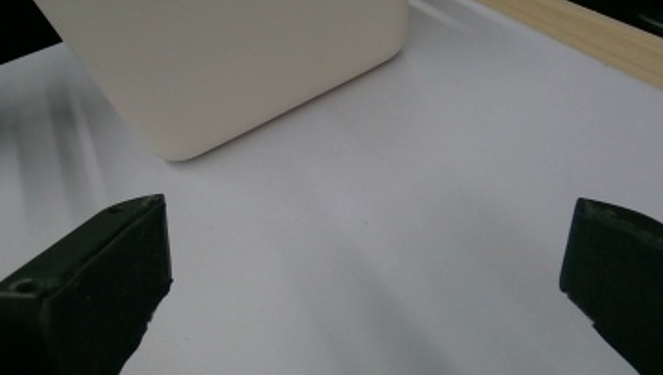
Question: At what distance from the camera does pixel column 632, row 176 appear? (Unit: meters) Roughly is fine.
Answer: 0.26 meters

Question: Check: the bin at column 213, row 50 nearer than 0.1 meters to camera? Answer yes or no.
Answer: no

